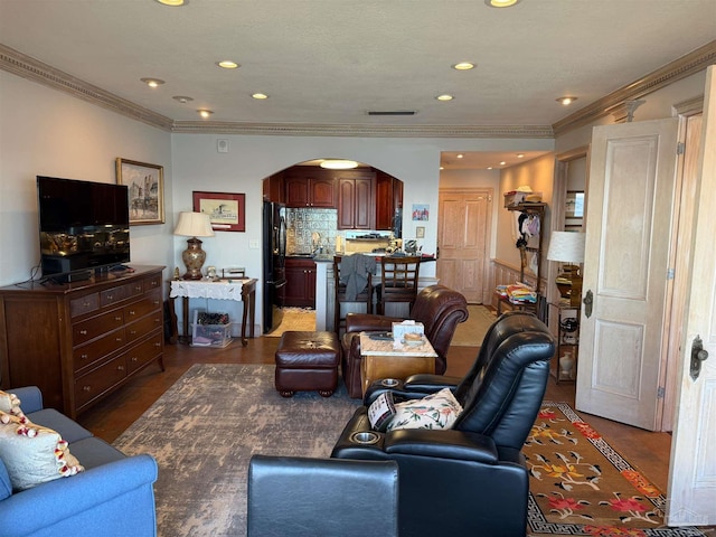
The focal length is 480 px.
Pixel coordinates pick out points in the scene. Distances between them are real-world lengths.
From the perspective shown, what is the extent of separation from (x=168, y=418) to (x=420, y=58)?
3171mm

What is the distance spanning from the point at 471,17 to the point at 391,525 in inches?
94.6

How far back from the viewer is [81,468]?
1.86m

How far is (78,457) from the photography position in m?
2.17

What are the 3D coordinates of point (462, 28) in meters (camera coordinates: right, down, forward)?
(0.58, -1.34, 2.66)

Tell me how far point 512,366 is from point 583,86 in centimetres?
288

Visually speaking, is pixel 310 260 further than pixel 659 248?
Yes

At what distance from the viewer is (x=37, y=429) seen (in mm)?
1755

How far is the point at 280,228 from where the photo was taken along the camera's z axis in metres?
6.88

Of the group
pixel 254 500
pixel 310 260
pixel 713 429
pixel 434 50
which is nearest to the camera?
pixel 254 500

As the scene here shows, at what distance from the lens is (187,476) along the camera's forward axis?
2812mm

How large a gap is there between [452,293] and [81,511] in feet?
9.72

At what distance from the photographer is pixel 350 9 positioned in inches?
96.1

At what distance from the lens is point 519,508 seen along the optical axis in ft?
6.51

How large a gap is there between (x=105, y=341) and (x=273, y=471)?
2802 millimetres

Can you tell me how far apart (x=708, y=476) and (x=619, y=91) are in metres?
2.97

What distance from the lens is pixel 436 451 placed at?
1.99m

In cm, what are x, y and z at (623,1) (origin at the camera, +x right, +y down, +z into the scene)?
(129, -129, 231)

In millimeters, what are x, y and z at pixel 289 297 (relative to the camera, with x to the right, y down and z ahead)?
(-1174, 487, 8133)

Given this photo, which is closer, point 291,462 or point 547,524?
point 291,462

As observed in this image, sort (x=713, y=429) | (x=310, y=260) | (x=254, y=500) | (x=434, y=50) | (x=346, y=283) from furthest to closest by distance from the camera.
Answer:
(x=310, y=260), (x=346, y=283), (x=434, y=50), (x=713, y=429), (x=254, y=500)

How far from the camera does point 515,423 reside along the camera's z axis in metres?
2.07

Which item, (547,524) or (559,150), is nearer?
(547,524)
